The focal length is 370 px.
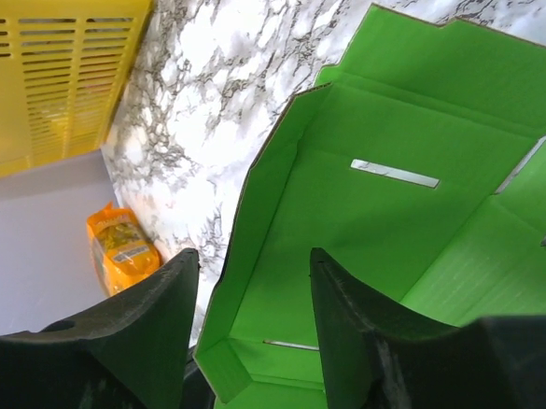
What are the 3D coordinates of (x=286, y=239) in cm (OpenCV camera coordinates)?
(0.6, 1.5, 15.7)

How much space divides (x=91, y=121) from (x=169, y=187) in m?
0.178

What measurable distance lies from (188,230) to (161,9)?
221 mm

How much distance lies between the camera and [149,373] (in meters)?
0.089

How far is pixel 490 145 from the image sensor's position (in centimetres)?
12.6

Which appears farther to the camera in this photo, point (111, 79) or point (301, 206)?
point (111, 79)

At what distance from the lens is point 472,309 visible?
6.07 inches

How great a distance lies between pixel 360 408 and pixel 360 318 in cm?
1.8

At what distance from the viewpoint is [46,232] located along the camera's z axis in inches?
24.24

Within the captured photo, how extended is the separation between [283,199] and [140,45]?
1.067 ft

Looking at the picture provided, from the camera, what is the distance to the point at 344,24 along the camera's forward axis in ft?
0.576

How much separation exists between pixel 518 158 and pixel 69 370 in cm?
14.5

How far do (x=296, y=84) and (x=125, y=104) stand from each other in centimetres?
34.3

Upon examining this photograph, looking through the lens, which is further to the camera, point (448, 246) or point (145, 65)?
point (145, 65)

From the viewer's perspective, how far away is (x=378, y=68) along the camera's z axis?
4.39 inches

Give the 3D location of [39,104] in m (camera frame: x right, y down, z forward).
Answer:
(-0.257, -0.110, 0.397)

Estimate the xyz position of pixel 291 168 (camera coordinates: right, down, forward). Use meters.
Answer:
(0.007, -0.013, 0.137)

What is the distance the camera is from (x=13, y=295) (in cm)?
57.7

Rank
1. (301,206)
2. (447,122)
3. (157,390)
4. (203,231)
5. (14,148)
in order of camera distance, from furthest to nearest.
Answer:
(14,148), (203,231), (301,206), (447,122), (157,390)

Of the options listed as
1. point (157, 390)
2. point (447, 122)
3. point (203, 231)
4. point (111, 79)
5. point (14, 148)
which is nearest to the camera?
point (157, 390)

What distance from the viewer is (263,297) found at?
176 mm

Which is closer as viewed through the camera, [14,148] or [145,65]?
[145,65]

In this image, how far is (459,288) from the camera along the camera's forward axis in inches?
6.11
